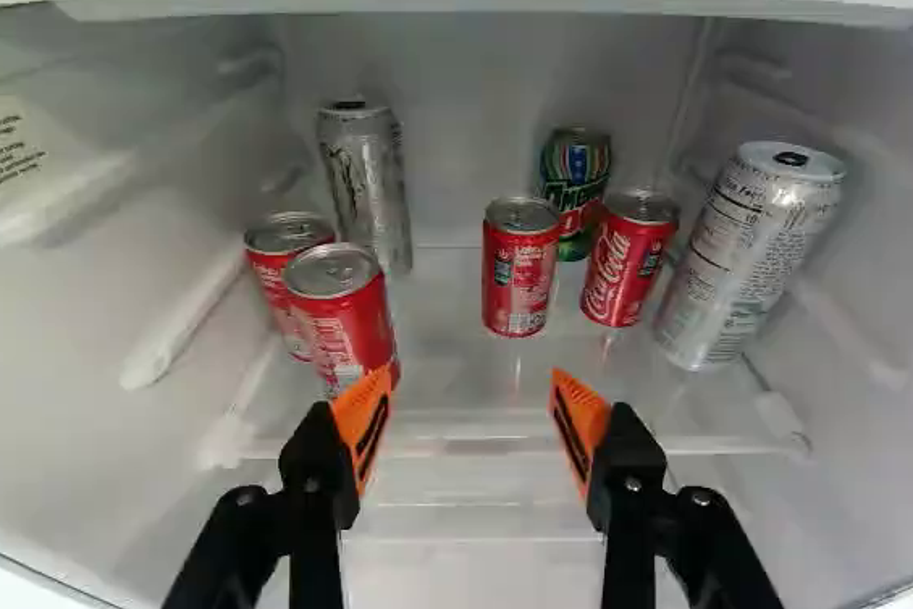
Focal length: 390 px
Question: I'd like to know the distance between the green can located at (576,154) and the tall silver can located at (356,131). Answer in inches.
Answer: The distance is about 7.2 inches.

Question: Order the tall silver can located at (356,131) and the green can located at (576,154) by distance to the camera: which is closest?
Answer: The tall silver can, I think.

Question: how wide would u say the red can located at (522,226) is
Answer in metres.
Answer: Roughly 0.052 metres.

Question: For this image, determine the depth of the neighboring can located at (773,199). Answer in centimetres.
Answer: It's about 20.8 centimetres away.

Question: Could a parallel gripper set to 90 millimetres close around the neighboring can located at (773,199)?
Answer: Yep

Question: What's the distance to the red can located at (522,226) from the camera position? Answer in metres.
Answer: Depth: 0.264 metres.

